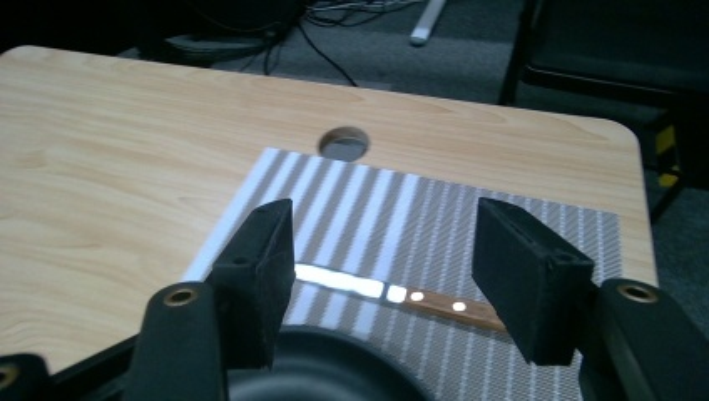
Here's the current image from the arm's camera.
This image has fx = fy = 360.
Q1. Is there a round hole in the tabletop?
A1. Yes, there is

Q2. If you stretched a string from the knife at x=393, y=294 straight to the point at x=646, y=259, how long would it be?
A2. 17.7 centimetres

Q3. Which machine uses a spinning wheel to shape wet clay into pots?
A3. A potter's wheel

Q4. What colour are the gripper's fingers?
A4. Black

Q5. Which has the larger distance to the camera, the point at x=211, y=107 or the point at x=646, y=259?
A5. The point at x=211, y=107

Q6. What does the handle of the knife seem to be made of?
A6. Wood

